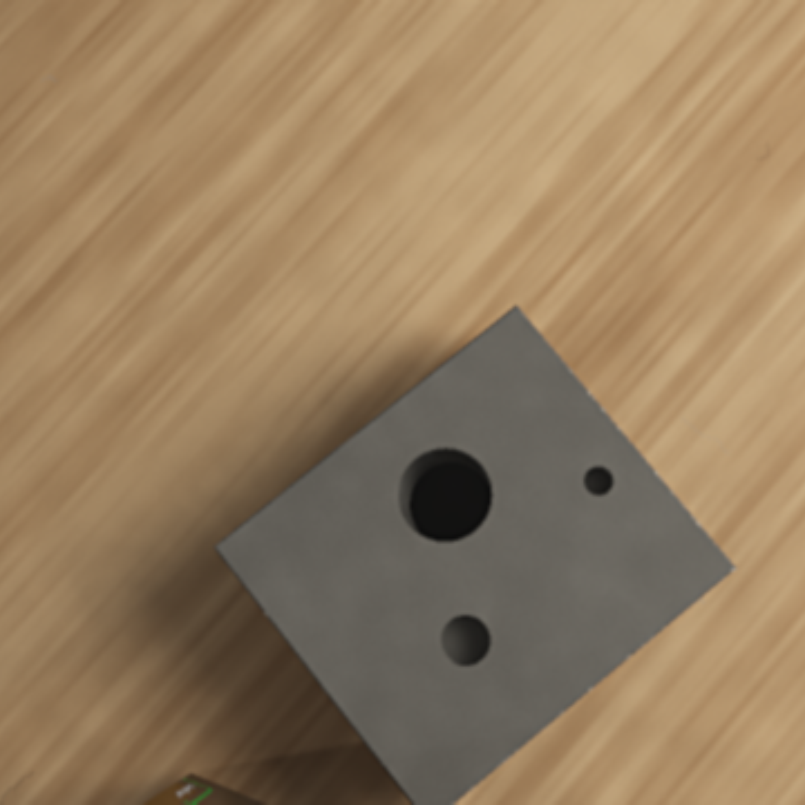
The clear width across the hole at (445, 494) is 2 centimeters.
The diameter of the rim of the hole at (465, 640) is 1 centimeter.
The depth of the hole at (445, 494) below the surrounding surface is 3 centimeters.
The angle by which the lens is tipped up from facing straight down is 9 deg.
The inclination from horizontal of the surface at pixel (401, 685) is 0 deg.
